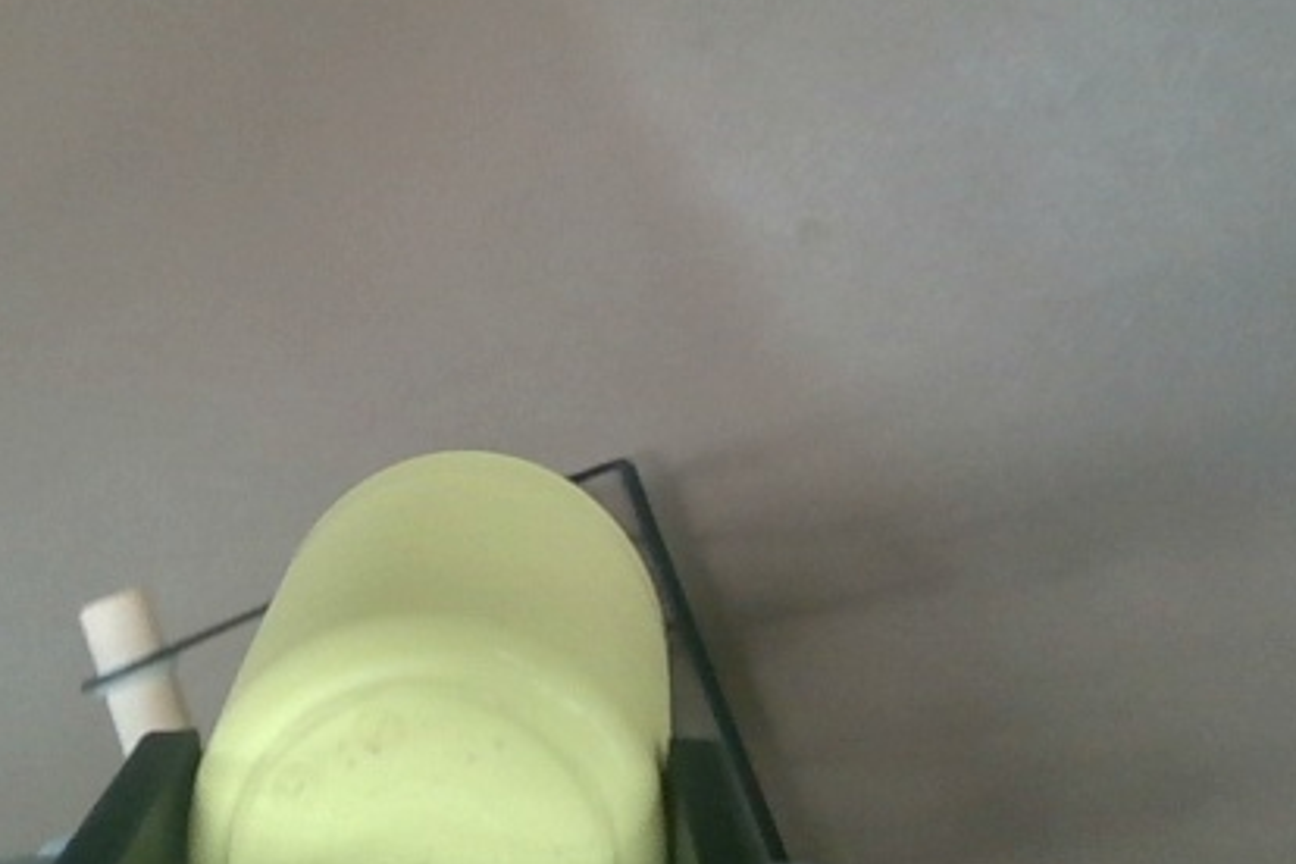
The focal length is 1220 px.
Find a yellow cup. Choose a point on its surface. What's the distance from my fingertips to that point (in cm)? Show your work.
Where the fingertips would meet: pixel (441, 796), depth ~ 16.4 cm
Yellow cup: pixel (427, 802), depth ~ 13.6 cm
Forward = object depth - fingertip depth = 13.6 - 16.4 = -2.8 cm
Right of the fingertips ~ 0.0 cm
Down from the fingertips ~ -0.9 cm
Straight-line distance = sqrt(forward**2 + right**2 + down**2) = sqrt((-2.8)**2 + 0.0**2 + (-0.9)**2) = 2.9 cm
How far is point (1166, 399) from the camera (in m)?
0.329
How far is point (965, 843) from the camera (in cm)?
35.0
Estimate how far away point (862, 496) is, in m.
0.357
